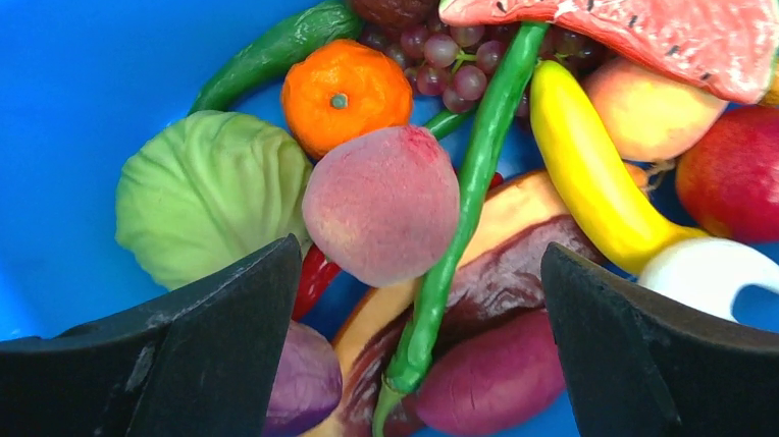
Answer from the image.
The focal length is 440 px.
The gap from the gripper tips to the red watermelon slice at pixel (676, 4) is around 16 centimetres.
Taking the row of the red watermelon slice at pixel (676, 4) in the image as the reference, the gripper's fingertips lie below it.
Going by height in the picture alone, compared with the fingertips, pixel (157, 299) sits lower.
